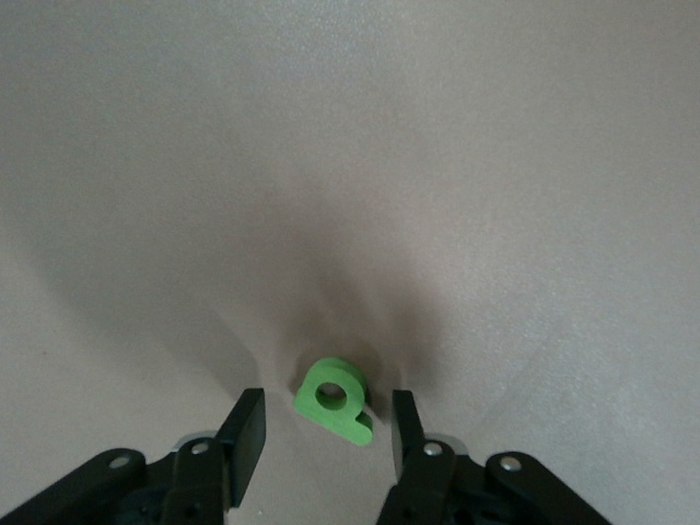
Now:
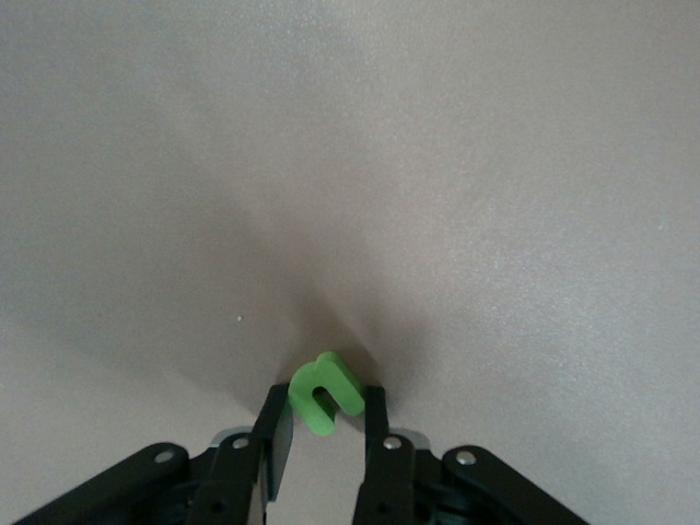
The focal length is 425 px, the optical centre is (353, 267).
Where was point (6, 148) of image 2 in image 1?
[84, 363]
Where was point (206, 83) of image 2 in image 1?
[250, 336]
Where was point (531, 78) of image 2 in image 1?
[523, 362]
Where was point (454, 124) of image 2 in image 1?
[455, 389]
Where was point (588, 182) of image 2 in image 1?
[567, 446]
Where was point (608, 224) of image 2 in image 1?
[582, 480]
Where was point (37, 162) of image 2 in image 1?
[107, 376]
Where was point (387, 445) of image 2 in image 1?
on the gripper
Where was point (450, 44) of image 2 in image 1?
[456, 329]
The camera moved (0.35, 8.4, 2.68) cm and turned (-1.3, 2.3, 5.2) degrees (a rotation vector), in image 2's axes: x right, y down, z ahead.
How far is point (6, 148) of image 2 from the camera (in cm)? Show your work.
Same point in image 1: (84, 363)
Lens distortion: small
Corrected for the turn = (84, 363) rotated by (1.3, -2.3, -5.2) degrees = (71, 381)
Shift in y = 381 - 148 = 233 px
Pixels from centre = 381 - 267 = 114 px
Depth = (focal length * move down - pixels from centre * move ahead) / shift = (425 * 8.4 - 114 * 2.68) / 233 = (3570 - 305.52) / 233 = 3264.48 / 233 = 14.0 cm
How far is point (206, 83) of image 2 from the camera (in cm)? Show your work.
Same point in image 1: (250, 336)
Lens distortion: small
Corrected for the turn = (250, 336) rotated by (1.3, -2.3, -5.2) degrees = (239, 337)
Shift in y = 337 - 83 = 254 px
Pixels from centre = 337 - 267 = 70 px
Depth = (focal length * move down - pixels from centre * move ahead) / shift = (425 * 8.4 - 70 * 2.68) / 254 = (3570 - 187.6) / 254 = 3382.4 / 254 = 13.3 cm
